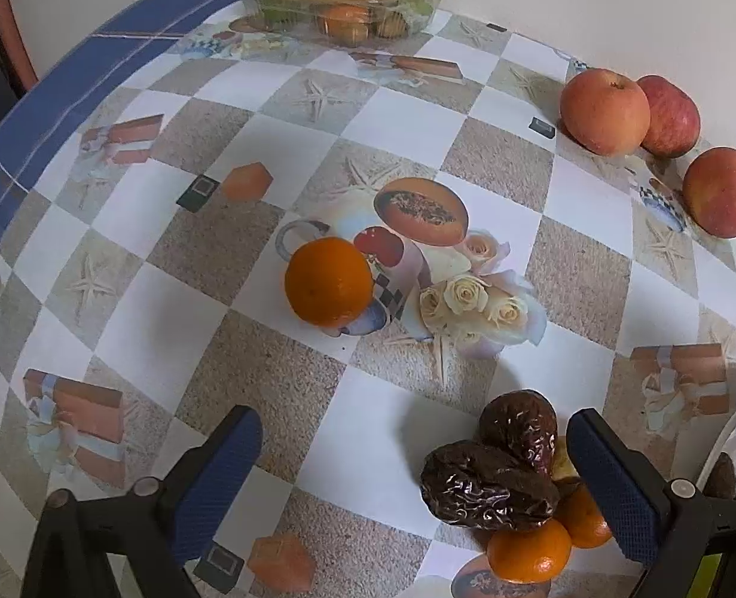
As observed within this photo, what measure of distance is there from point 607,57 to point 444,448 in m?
0.402

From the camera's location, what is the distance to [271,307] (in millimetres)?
177

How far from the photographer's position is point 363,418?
0.520 ft

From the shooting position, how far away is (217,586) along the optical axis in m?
0.123

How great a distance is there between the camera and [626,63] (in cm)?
25.3

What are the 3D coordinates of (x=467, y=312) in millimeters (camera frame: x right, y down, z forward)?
(50, 7, 178)

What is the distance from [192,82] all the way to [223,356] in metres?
0.234

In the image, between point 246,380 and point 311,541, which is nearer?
point 311,541

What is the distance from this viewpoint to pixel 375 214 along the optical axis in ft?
0.645

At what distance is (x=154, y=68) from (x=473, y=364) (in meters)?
0.373

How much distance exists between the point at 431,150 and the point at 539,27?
244 millimetres

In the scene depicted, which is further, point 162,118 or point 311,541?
point 162,118

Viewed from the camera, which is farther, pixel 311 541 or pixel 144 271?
pixel 144 271

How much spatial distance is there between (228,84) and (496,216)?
0.227 meters

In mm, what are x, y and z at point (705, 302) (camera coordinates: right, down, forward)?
(233, 2, 176)

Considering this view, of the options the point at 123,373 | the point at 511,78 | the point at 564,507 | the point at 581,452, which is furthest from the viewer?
the point at 511,78

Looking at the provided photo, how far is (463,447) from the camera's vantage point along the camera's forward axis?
0.418 feet

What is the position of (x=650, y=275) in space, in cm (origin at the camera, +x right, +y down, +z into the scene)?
(17.8, -1.5, 18.2)

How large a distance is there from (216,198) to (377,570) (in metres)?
0.212

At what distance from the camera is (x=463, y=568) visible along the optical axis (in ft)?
0.430

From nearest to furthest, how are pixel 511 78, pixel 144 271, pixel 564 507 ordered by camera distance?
1. pixel 564 507
2. pixel 144 271
3. pixel 511 78

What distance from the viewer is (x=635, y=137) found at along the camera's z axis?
0.633 feet

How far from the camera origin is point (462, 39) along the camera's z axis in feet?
0.926
